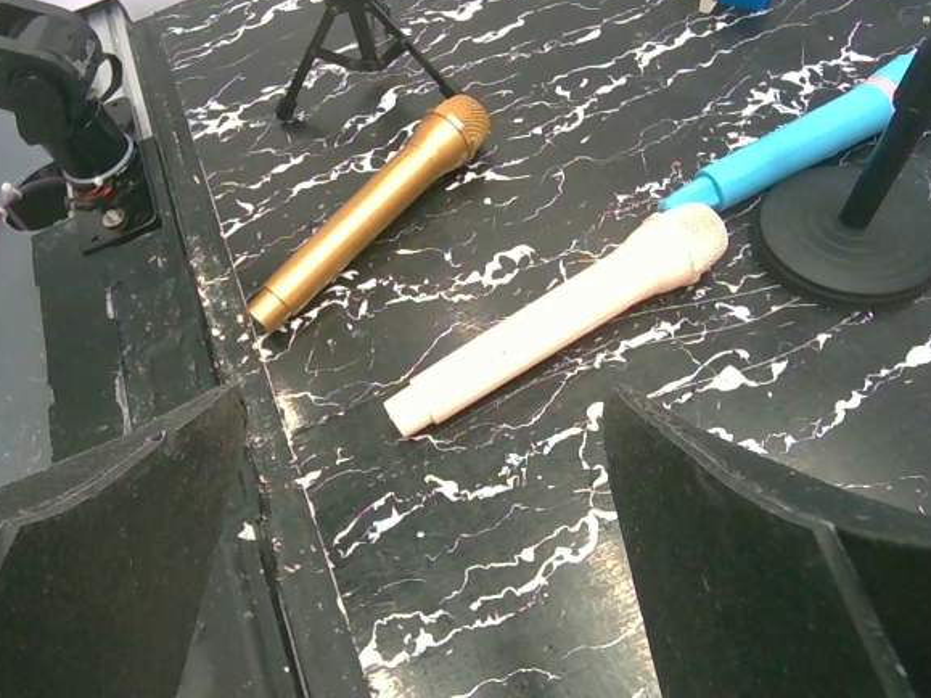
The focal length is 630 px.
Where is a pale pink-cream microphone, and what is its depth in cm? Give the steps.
Location: (677, 243)
Edges: (401, 433), (718, 217)
Size in the image = √((718 − 401)² + (433 − 217)²) = 384 px
Real size ≈ 23.2 cm
Distance from the camera = focal length × real size ÷ size in the image = 630 × 23.2 ÷ 384 = 38.1 cm
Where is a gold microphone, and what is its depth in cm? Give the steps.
Location: (449, 135)
Edges: (260, 324), (479, 105)
Size in the image = √((479 − 260)² + (324 − 105)²) = 310 px
Real size ≈ 23.0 cm
Distance from the camera = focal length × real size ÷ size in the image = 630 × 23.0 ÷ 310 = 46.7 cm
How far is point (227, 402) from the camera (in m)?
0.14
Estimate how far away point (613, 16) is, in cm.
57.2
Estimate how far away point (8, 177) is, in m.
0.60
